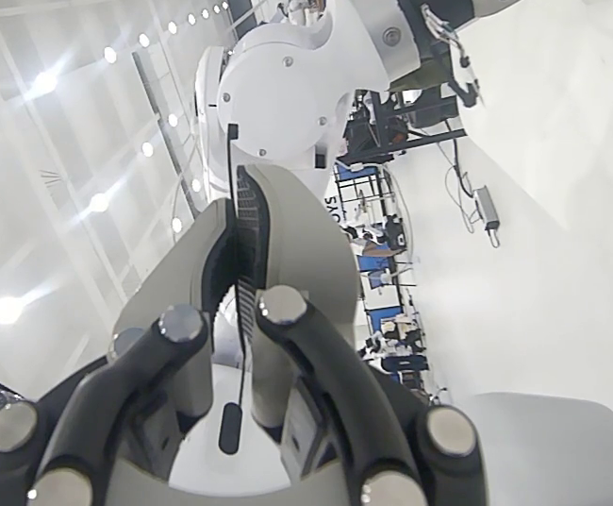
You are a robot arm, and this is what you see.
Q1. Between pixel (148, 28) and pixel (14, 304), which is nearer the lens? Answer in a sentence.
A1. The nearer one is pixel (14, 304).

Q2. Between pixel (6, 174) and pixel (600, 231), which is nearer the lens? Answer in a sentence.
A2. The nearer one is pixel (600, 231).

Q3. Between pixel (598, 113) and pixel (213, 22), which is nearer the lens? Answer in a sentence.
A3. The nearer one is pixel (598, 113).

